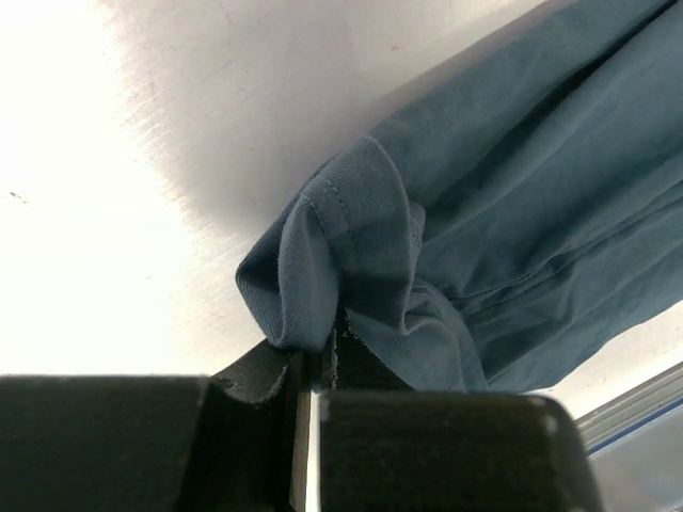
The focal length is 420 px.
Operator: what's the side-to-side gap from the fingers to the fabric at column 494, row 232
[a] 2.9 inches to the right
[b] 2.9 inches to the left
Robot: a
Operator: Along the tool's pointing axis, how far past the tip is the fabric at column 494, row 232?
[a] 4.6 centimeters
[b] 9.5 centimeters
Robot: a
